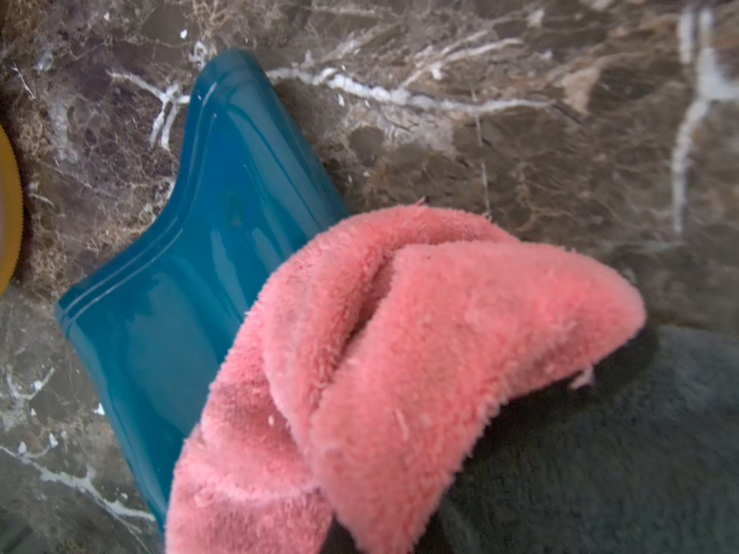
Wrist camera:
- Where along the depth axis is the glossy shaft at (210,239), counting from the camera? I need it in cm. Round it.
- Looking through the camera, the glossy shaft at (210,239) is about 16 centimeters away.
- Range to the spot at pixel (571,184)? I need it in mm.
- Relative to the camera, the spot at pixel (571,184) sits at a depth of 116 millimeters.
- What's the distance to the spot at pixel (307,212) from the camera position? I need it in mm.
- The depth of the spot at pixel (307,212) is 127 millimeters.
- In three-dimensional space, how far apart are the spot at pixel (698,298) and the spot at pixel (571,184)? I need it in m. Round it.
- Measured point to point, the spot at pixel (698,298) and the spot at pixel (571,184) are 0.06 meters apart.
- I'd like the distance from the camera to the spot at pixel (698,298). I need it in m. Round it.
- Along the camera's viewing axis, the spot at pixel (698,298) is 0.11 meters out.
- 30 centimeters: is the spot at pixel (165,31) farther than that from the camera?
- No
